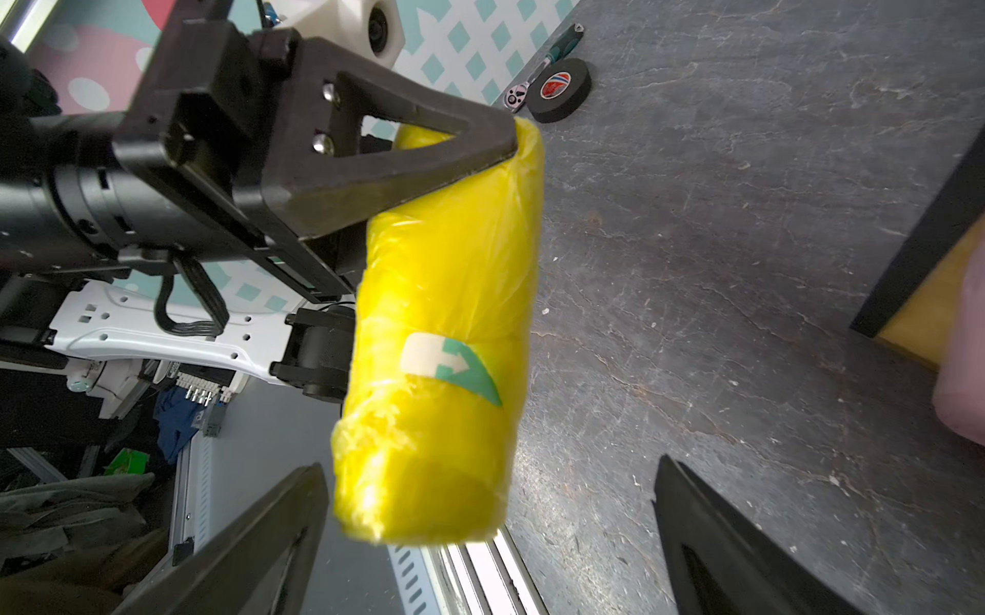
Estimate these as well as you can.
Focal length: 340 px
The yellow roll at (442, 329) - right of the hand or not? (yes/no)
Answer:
No.
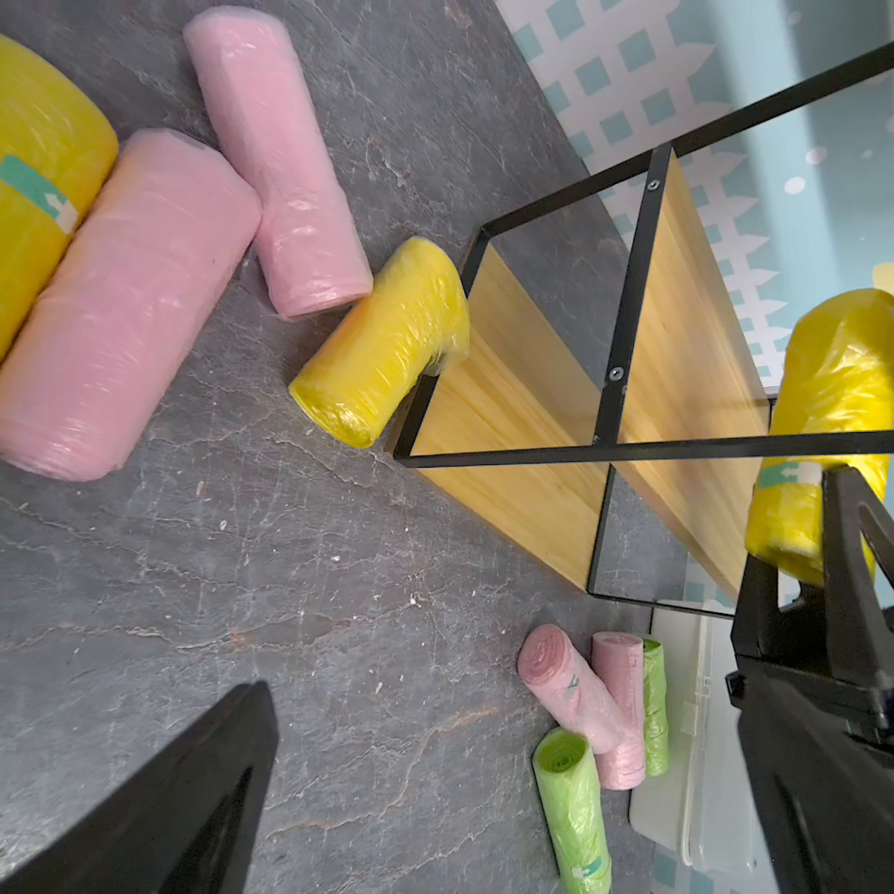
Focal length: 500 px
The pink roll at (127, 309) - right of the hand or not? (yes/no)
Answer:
No.
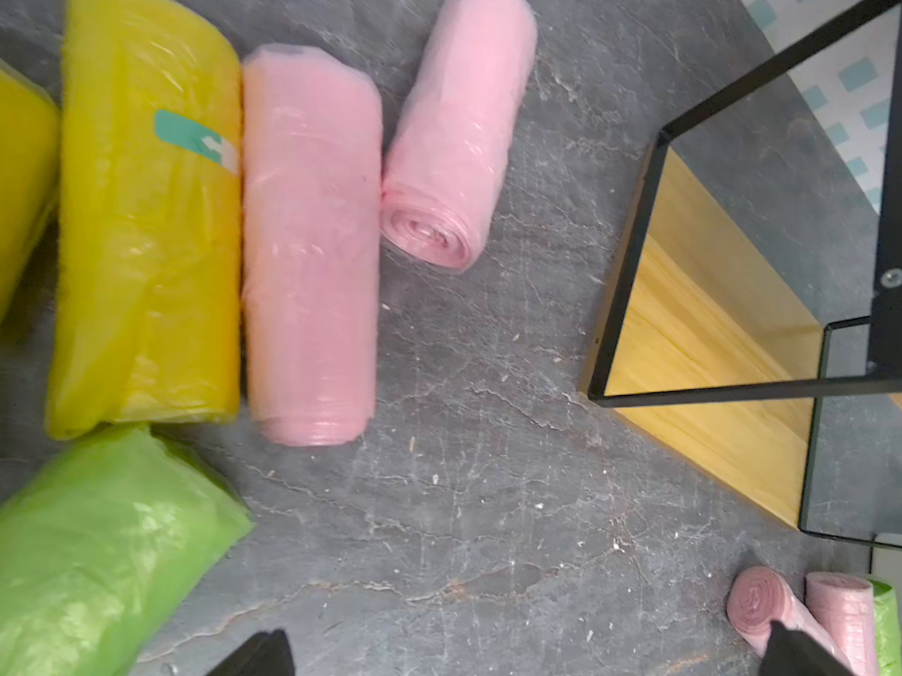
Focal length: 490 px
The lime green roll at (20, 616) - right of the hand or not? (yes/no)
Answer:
No.
